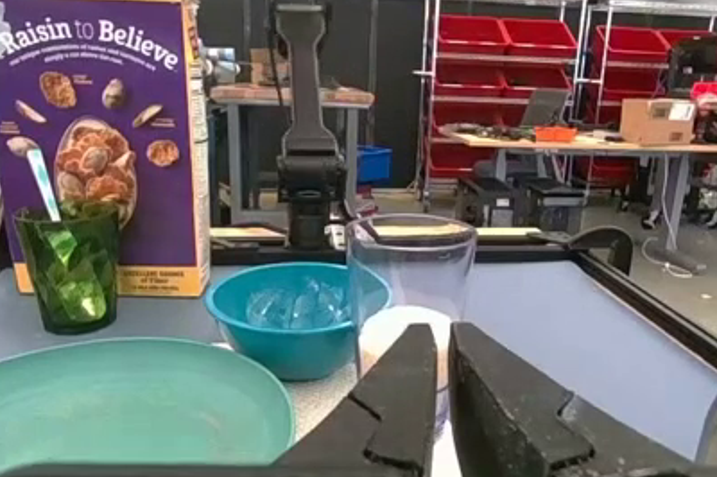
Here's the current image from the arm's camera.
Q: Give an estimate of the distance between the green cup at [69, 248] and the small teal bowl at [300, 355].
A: 21.0cm
